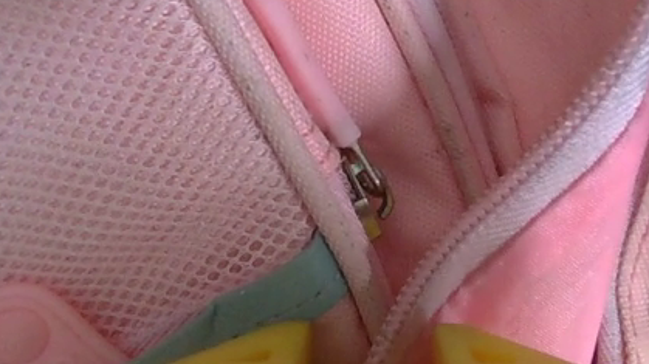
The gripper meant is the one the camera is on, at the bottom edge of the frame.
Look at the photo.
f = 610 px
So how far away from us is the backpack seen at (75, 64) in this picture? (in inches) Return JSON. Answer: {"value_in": 3.2}
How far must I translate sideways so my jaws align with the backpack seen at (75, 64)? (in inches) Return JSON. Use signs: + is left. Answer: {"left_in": 1.6}
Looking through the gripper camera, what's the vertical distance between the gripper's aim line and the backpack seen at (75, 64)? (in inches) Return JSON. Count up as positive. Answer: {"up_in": 1.7}
